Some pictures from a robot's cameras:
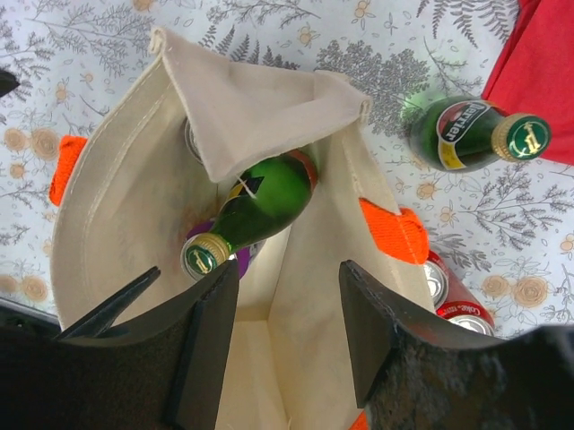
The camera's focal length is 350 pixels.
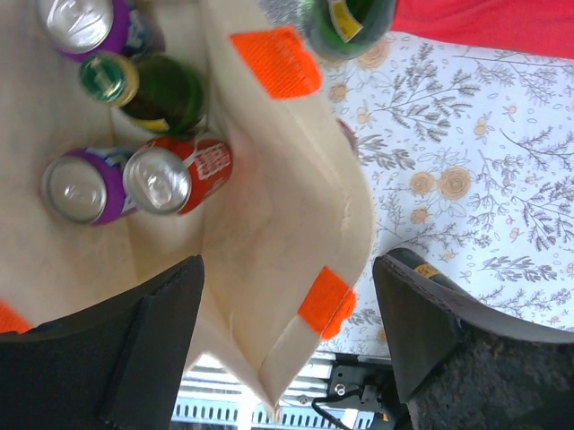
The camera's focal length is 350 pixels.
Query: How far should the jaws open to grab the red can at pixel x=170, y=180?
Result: 60 millimeters
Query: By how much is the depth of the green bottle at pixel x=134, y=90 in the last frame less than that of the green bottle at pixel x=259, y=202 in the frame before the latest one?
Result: 93 millimeters
